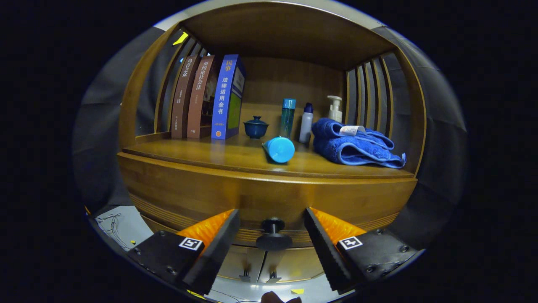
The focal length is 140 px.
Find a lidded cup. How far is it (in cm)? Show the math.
Location: (256, 126)
Opposite edges: (245, 134), (265, 122)
Span in the image = sqrt((265 - 245)^2 + (134 - 122)^2) = 23 px
Actual span: about 6.5 cm
Depth = focal length * actual span / span in the image = 140 * 6.5 / 23 = 39.6 cm
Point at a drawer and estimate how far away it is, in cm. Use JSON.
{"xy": [189, 198], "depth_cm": 13.1}
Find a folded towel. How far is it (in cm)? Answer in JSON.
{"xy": [352, 145], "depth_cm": 18.0}
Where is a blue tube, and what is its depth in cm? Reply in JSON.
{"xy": [279, 148], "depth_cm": 16.2}
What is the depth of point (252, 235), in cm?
14.1
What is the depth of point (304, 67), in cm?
41.9
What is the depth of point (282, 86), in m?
0.443
